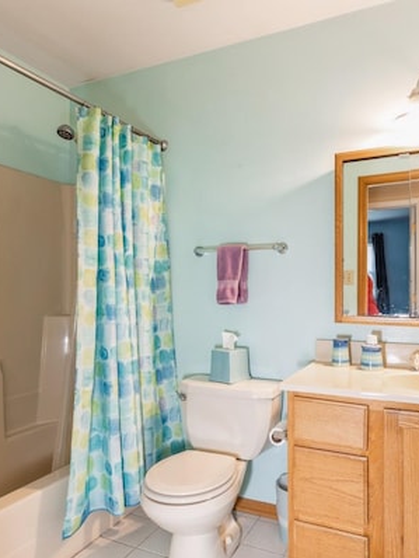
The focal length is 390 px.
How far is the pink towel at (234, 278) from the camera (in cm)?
207.9
